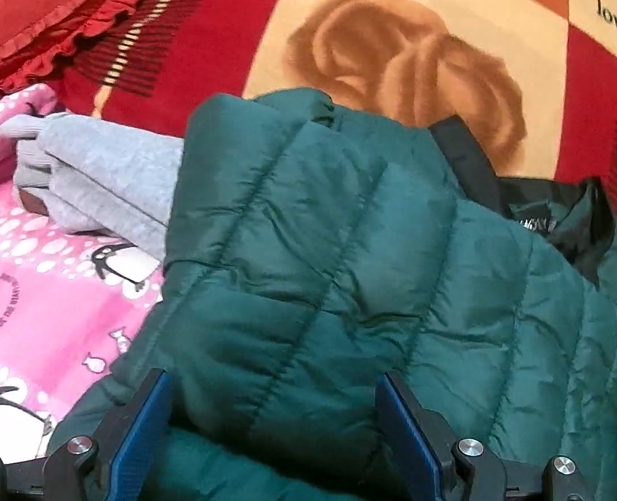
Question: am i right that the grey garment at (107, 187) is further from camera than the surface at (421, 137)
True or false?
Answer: false

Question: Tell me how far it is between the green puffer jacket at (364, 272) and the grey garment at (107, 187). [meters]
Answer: I get 0.167 metres.

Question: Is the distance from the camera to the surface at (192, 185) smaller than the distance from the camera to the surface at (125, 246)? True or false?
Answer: true

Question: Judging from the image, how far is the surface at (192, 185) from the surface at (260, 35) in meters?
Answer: It's about 0.179 metres.

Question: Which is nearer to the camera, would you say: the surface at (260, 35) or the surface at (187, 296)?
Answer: The surface at (187, 296) sits closer.

